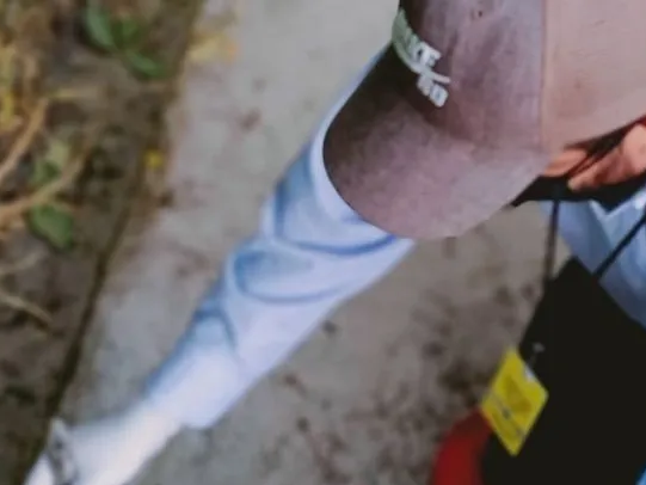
Query: Give me the range from the camera to the cap brim seen at (417, 161). No need to be exact.
Result: 5ft
Query: distance the cap brim seen at (417, 161) and the white latex glove seen at (93, 472)
No need to be exact.
Result: 2ft
Query: Depth-wise, the surface at (637, 98) or the yellow id badge seen at (514, 401): which comes first?
Result: the surface at (637, 98)
Query: Can you measure the surface at (563, 134) to the yellow id badge seen at (514, 401)? No need to be exact.
Result: 2ft
Query: Find the distance between the surface at (467, 170) and the camera. No need to be exact.
Result: 5ft
Query: What is the depth value of the surface at (247, 117)? No need to be exact.
Result: 8ft
